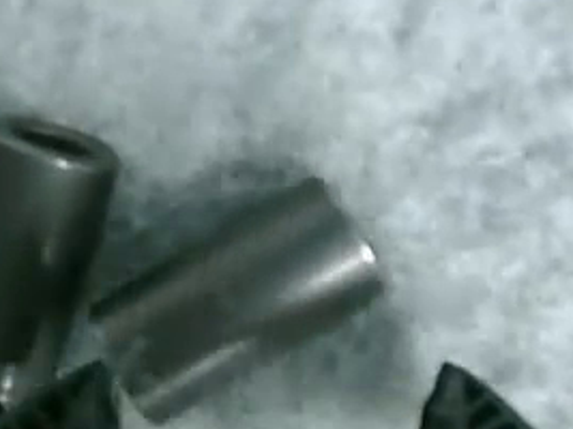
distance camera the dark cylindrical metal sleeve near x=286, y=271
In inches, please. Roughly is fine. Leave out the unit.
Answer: 5
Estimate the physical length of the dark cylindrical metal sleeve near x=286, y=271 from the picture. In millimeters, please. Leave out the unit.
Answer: 35
